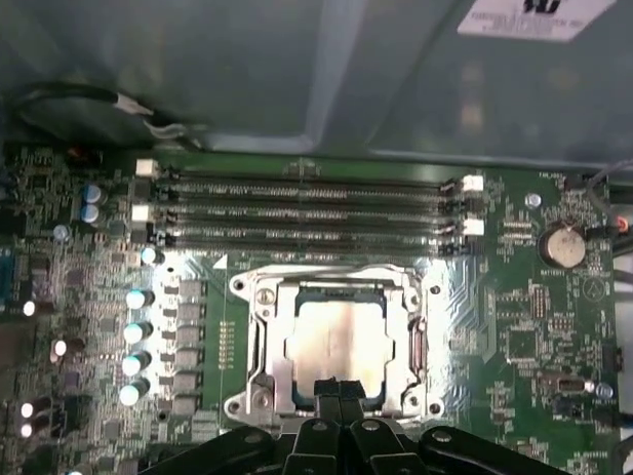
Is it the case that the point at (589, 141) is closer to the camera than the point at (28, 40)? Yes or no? no
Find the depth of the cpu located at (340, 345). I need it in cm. Somewhere near 18.7 cm.
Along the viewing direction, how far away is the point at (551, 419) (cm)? 20.1 cm or so.
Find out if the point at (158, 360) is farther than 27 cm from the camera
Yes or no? no
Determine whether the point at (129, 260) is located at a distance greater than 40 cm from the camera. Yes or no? no
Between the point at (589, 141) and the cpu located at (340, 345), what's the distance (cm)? roughly 14.2 cm
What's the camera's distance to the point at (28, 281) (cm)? 18.5 cm.
